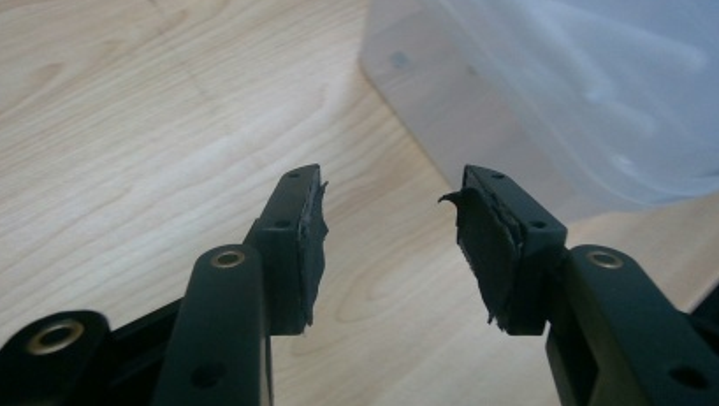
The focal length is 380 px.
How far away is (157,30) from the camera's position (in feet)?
0.815

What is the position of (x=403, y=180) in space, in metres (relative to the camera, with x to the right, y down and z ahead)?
(0.028, -0.014, 0.241)

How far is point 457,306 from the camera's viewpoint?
22.4cm

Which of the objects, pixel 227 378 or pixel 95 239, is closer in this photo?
pixel 227 378

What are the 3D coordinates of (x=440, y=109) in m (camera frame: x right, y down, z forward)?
(0.045, -0.052, 0.212)

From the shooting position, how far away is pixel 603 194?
14.4 cm

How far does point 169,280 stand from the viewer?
0.206 meters

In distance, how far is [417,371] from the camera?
0.210 m

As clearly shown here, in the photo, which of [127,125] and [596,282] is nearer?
[596,282]

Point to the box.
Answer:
(572, 88)

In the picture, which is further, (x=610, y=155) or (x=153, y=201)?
(x=153, y=201)

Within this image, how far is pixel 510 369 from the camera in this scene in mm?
217

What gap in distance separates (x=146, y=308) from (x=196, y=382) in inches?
7.00

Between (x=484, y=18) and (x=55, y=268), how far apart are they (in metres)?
0.242

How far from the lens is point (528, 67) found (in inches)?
5.86

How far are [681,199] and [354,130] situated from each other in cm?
17.0

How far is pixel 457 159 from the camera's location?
0.733ft

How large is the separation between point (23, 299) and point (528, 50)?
0.266 meters
